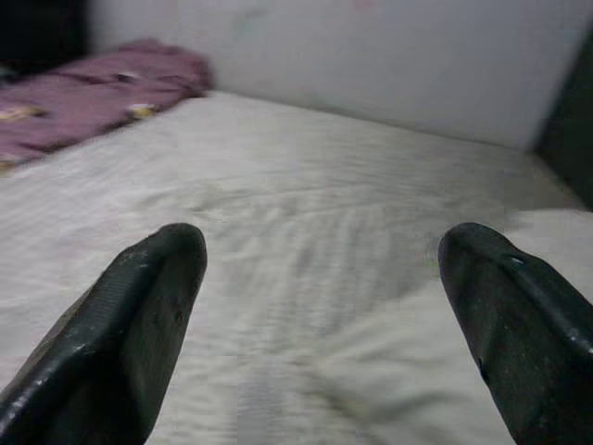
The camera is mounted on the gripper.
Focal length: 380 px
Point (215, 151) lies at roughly 0.977 m from the camera.
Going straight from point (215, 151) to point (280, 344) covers 0.633 m.
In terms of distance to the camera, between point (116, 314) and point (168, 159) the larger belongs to point (168, 159).
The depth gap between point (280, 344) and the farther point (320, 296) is 0.087 m.
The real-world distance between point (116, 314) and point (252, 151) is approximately 0.977 m.
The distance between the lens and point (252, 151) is 1.012 m.
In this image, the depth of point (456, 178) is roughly 1.043 m.
